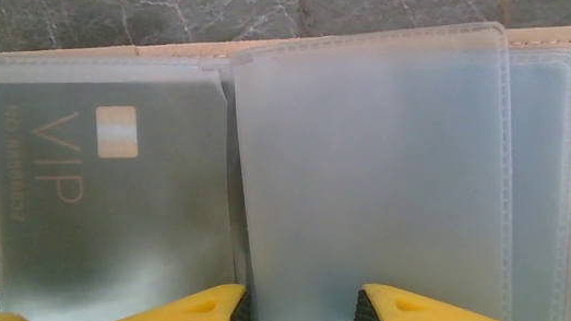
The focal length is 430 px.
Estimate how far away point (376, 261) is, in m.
0.087
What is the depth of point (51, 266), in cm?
10.4
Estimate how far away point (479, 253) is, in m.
0.082
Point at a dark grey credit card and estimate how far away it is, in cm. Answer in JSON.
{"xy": [110, 169], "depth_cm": 9.7}
